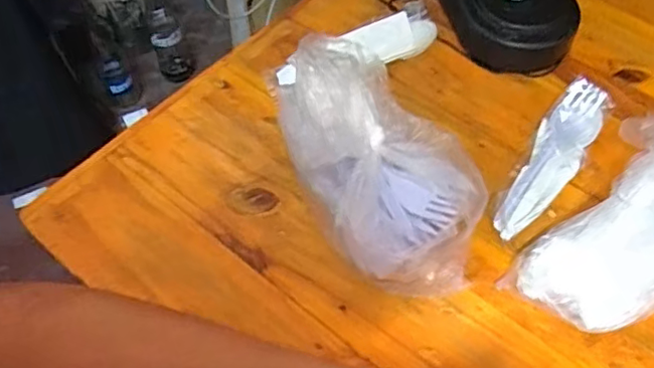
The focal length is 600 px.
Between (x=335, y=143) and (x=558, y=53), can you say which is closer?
(x=335, y=143)

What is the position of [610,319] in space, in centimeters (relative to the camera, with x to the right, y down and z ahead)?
(18.5, 8.9, 39.3)

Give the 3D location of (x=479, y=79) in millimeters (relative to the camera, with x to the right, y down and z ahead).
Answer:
(137, -93, 539)

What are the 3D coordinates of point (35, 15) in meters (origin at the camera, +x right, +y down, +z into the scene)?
(-0.556, -0.322, 1.147)

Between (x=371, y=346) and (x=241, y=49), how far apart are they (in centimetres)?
30.0

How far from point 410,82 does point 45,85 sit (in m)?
1.016

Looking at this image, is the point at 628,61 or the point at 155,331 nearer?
the point at 155,331

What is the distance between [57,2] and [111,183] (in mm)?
800

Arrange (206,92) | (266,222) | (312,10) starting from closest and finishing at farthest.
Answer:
(266,222)
(206,92)
(312,10)

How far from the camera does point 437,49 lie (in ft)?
1.789

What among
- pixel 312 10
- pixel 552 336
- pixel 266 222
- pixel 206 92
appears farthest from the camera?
pixel 312 10

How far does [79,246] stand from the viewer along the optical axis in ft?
1.465

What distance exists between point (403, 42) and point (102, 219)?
0.297 meters

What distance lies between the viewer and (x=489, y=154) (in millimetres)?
493

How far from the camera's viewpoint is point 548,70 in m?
0.540

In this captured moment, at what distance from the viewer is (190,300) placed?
0.422 m

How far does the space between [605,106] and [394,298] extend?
0.791 feet

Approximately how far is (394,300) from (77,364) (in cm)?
20.7

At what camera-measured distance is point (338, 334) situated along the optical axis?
1.354ft

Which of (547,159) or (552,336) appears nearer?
(552,336)

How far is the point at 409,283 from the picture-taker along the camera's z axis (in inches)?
16.16

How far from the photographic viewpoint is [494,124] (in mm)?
523

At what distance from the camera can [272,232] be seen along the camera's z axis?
0.454m
